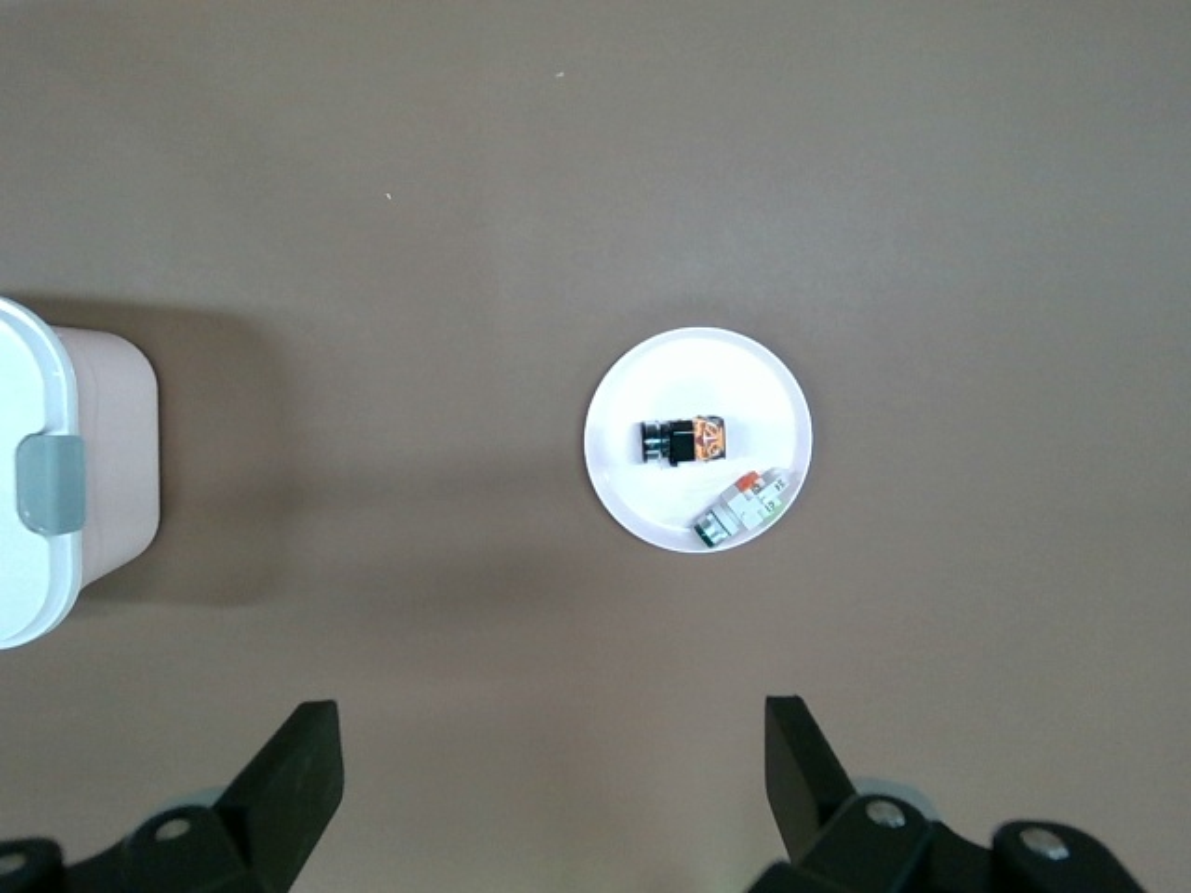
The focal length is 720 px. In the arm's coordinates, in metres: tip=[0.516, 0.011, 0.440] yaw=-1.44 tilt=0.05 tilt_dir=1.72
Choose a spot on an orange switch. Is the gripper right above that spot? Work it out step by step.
Orange switch: at (682, 439)
Going straight down, the gripper lands at: (608, 459)
Gap right in the picture ≈ 0.059 m
Gap up in the picture ≈ 0.018 m
Picture right, in the arm's axes = (cos(yaw), sin(yaw)) = (cos(-1.44), sin(-1.44)) = (0.130, -0.991)
Picture up, in the arm's axes = (-sin(yaw), cos(yaw)) = (0.991, 0.130)
Move = gap right × picture right + gap up × picture up = 0.059 × (0.130, -0.991) + 0.018 × (0.991, 0.130) = (0.026, -0.056) m
New position = tip + move = (0.516, 0.011) + (0.026, -0.056) = (0.542, -0.045) m
Length of the move = √(0.026² + (-0.056)²) = 0.062 m
Lined up (within 0.02 m)? 0.062 ≥ 0.02, so no
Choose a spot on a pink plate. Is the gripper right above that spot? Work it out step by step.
Pink plate: at (633, 482)
Going straight down, the gripper lands at: (608, 459)
Gap right in the picture ≈ 0.021 m
Gap up in the picture ≈ -0.020 m
Picture right, in the arm's axes = (cos(yaw), sin(yaw)) = (cos(-1.44), sin(-1.44)) = (0.130, -0.991)
Picture up, in the arm's axes = (-sin(yaw), cos(yaw)) = (0.991, 0.130)
Move = gap right × picture right + gap up × picture up = 0.021 × (0.130, -0.991) + (-0.020) × (0.991, 0.130) = (-0.017, -0.023) m
New position = tip + move = (0.516, 0.011) + (-0.017, -0.023) = (0.499, -0.012) m
Length of the move = √((-0.017)² + (-0.023)²) = 0.029 m
Lined up (within 0.02 m)? 0.029 ≥ 0.02, so no
